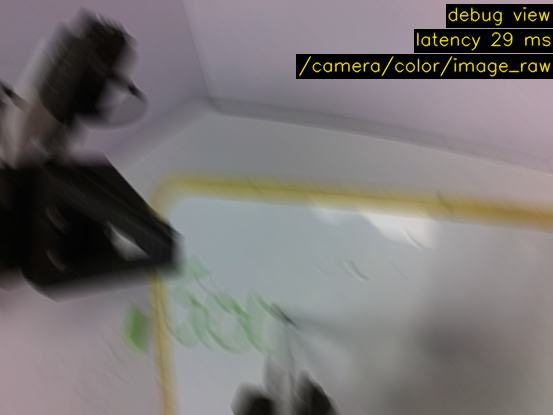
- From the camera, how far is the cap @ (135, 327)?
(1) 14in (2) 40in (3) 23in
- 1
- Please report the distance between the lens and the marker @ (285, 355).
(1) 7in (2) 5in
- 2
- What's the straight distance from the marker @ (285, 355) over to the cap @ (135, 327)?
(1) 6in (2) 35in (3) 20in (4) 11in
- 4
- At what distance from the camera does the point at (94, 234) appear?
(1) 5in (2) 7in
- 2
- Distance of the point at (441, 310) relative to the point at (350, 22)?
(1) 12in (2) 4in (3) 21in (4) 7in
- 3
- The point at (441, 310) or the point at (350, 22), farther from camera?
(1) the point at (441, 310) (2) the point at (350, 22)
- 2
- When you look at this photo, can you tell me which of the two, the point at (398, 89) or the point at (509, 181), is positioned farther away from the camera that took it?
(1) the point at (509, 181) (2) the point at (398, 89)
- 2
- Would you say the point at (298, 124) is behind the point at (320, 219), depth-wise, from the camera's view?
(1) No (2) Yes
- 2
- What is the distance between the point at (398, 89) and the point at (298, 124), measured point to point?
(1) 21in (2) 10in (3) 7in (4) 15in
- 3
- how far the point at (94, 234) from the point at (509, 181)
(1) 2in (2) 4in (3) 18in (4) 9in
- 3
